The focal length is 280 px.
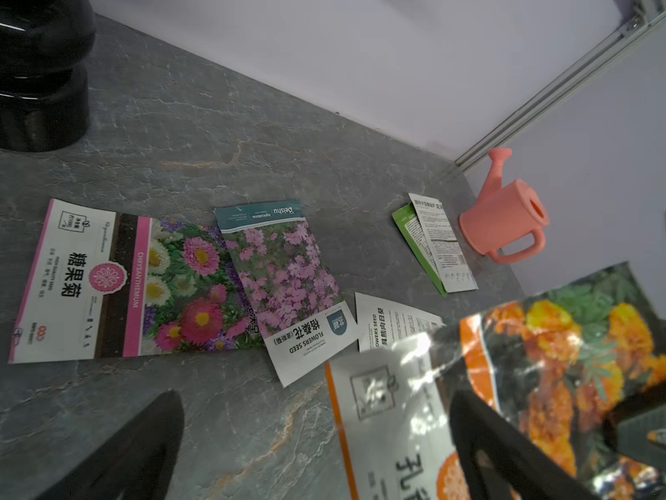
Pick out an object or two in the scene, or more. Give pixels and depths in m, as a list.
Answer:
- orange-flower seed packet (514, 370): 0.123 m
- pink-flower packet (283, 278): 0.298 m
- mixed-flower packet (122, 282): 0.209 m

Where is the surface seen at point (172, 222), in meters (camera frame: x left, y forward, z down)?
(0.152, 0.255, -0.024)

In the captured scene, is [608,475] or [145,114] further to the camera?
[145,114]

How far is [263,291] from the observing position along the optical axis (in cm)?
27.9

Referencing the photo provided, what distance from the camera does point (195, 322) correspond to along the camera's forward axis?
0.228 meters

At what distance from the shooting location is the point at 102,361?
184 mm

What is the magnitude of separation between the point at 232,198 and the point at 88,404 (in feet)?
0.677

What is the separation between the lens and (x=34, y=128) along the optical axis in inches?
7.78

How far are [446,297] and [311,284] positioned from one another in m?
0.253

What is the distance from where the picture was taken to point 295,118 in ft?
1.452

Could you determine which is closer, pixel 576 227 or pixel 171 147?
pixel 171 147

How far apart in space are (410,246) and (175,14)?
45.0 cm

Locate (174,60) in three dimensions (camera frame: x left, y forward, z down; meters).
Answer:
(0.204, 0.345, -0.227)

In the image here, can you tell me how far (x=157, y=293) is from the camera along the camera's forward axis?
22.1cm

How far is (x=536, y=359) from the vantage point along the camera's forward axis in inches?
4.97

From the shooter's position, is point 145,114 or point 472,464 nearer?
point 472,464

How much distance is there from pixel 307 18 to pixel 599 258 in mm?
683

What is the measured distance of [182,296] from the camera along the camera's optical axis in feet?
0.759
